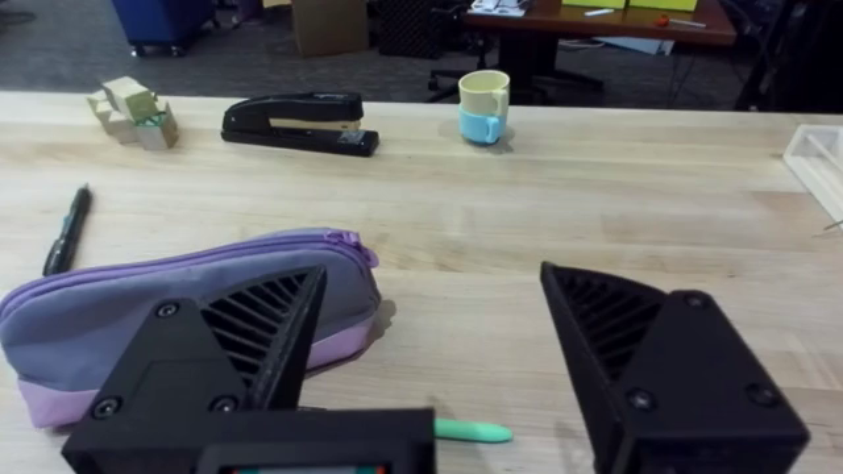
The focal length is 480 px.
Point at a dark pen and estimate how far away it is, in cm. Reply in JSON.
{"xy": [59, 258], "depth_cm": 40.5}
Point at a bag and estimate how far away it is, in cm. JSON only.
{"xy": [74, 314], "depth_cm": 27.0}
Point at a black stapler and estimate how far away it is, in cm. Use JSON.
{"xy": [308, 123], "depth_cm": 53.8}
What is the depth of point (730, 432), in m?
0.10
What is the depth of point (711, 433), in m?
0.10
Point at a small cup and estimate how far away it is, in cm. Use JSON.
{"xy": [481, 127], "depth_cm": 53.4}
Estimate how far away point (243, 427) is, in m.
0.10
